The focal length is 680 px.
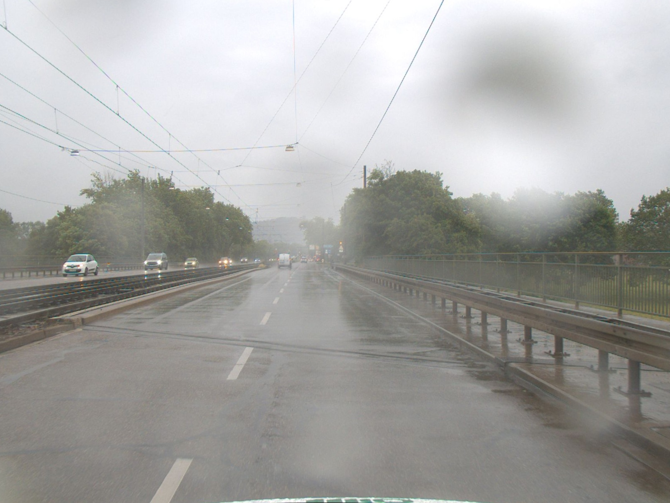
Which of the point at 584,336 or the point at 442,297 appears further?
the point at 442,297

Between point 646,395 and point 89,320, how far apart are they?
1059 centimetres

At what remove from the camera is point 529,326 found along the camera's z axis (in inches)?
391

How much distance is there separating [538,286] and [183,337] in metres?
12.1

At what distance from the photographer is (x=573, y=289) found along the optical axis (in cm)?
1777

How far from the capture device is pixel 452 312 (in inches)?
639

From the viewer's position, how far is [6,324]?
14.3 meters

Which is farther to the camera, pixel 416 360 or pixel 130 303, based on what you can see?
pixel 130 303

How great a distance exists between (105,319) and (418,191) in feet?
200

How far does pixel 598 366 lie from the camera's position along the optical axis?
8.35 meters

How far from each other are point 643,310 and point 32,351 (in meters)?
11.6

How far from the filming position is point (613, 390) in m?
7.14

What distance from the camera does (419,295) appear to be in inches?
853

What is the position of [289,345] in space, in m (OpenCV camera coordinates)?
(-0.76, 1.49, 11.27)

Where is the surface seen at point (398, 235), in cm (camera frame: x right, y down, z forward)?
(652, -154, 6990)

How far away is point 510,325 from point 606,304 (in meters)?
4.73

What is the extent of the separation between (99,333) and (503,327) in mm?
7569

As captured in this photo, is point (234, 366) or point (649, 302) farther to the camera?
point (649, 302)

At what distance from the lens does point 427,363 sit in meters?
9.80

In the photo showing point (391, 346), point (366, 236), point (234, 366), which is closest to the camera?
point (234, 366)

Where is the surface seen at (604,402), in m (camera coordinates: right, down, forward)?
(2.65, 1.41, 6.70)

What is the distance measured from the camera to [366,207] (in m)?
74.7

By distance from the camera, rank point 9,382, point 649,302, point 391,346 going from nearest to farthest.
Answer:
1. point 9,382
2. point 391,346
3. point 649,302
